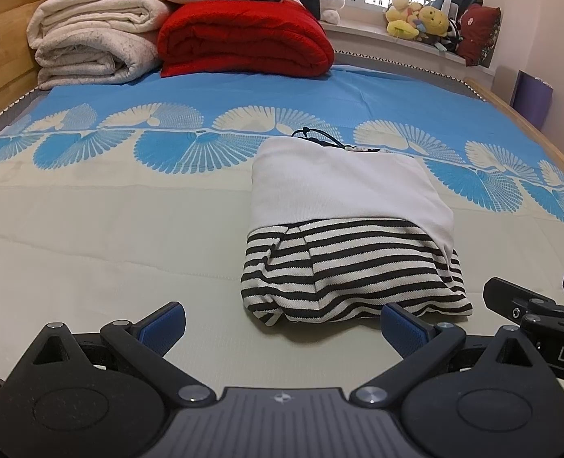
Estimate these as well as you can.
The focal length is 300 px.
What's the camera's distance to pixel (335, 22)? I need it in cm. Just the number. 118.8
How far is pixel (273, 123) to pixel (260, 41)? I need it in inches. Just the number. 15.4
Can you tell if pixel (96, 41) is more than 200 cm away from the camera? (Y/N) N.
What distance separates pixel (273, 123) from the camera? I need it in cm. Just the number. 63.7
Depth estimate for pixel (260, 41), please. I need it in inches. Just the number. 31.6
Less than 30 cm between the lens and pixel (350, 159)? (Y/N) N.
